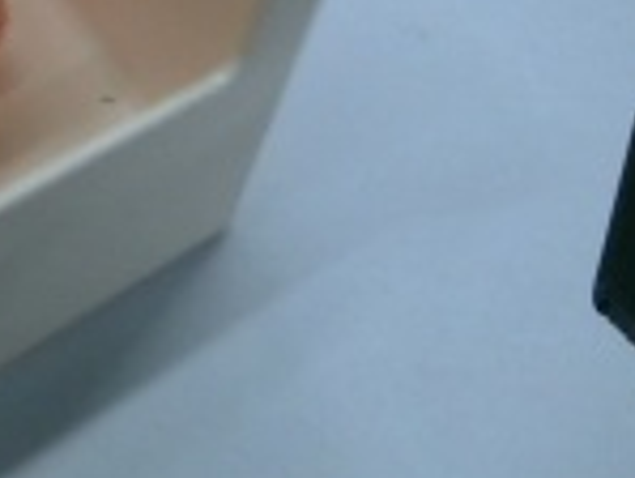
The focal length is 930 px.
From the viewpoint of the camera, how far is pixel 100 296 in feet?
0.703

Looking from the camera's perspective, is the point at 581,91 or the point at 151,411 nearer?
the point at 151,411

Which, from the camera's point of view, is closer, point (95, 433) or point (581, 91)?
point (95, 433)

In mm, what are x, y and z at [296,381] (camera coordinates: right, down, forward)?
(-6, 34, 228)

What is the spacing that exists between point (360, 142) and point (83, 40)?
7.9 centimetres

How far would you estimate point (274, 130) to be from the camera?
25.0cm

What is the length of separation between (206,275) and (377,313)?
43 mm

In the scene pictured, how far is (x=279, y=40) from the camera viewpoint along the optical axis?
16.0 centimetres

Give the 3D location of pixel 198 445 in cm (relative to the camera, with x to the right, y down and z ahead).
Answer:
(-2.8, 4.7, 21.7)

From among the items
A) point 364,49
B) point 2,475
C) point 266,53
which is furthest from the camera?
point 364,49

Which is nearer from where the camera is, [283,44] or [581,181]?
[283,44]

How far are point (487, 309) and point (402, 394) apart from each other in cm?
3.2

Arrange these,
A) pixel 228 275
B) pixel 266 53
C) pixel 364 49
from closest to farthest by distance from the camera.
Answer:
pixel 266 53, pixel 228 275, pixel 364 49

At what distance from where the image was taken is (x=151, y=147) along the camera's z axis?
15.5cm

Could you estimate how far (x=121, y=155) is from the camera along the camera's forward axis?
0.492 ft

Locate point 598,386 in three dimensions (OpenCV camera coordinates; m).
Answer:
(0.065, 0.034, 0.247)

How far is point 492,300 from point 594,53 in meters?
0.085

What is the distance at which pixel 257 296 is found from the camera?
0.233 meters

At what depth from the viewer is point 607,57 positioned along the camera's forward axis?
284 millimetres

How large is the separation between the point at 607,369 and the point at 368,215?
0.218ft

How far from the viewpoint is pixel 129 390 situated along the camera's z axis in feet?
0.712

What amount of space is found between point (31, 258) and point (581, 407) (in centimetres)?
14.2

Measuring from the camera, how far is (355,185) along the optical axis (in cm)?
25.0
